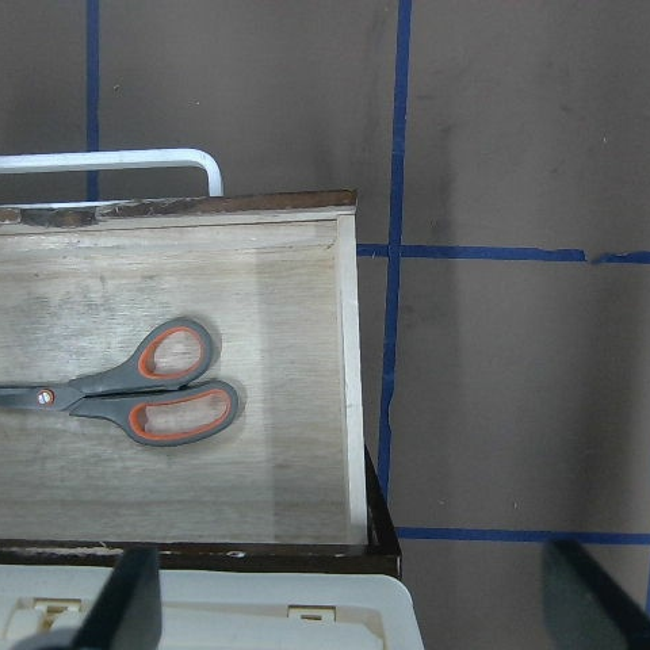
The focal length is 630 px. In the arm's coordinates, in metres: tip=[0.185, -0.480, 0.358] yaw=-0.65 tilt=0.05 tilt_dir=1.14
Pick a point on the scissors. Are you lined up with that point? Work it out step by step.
Scissors: at (144, 396)
Going straight down, the gripper lands at: (323, 392)
Error right in the picture ≈ -0.114 m
Error up in the picture ≈ 0.001 m
Picture right, in the arm's axes = (cos(yaw), sin(yaw)) = (cos(-0.65), sin(-0.65)) = (0.796, -0.605)
Picture up, in the arm's axes = (-sin(yaw), cos(yaw)) = (0.605, 0.796)
Move = error right * picture right + error up * picture up = -0.114 * (0.796, -0.605) + 0.001 * (0.605, 0.796) = (-0.090, 0.070) m
New position = tip + move = (0.185, -0.480) + (-0.090, 0.070) = (0.095, -0.410) m
Distance to move = sqrt((-0.090)^2 + 0.070^2) = 0.114 m
Lined up (within 0.02 m)? 0.114 >= 0.02, so no
